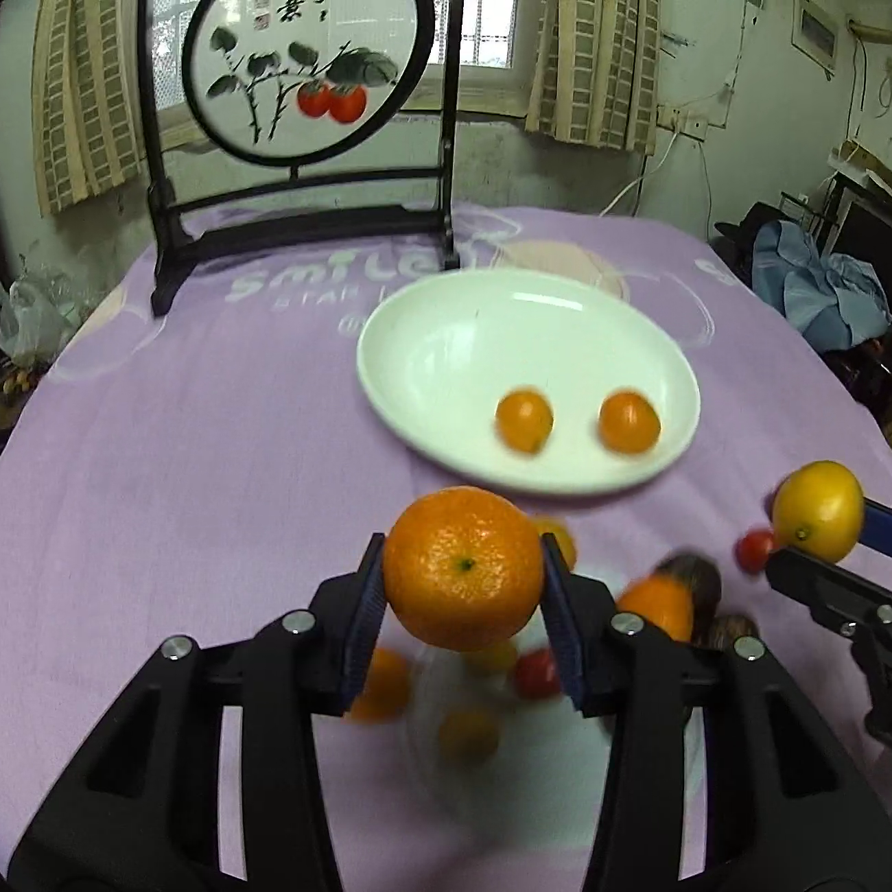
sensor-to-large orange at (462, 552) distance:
3.8 inches
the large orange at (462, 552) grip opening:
1.6 inches
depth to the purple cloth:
9.7 inches
